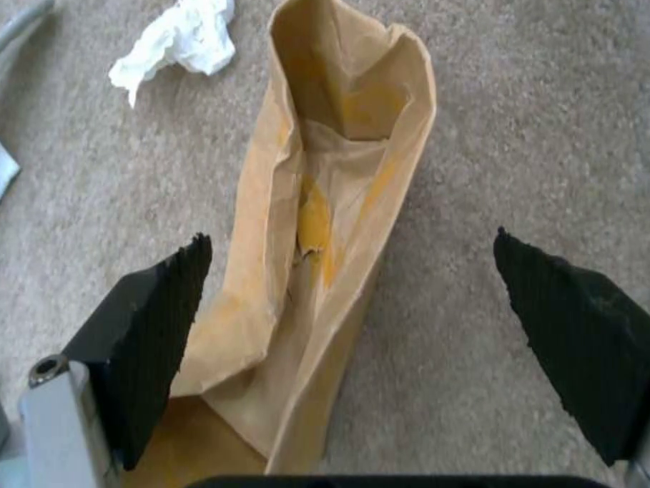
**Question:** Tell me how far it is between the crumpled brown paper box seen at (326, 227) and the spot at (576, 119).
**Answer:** approx. 12.6 cm

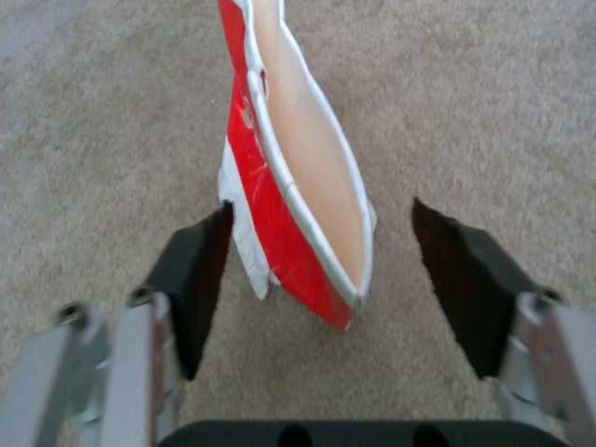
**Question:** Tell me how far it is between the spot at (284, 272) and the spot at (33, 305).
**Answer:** approx. 17.6 cm

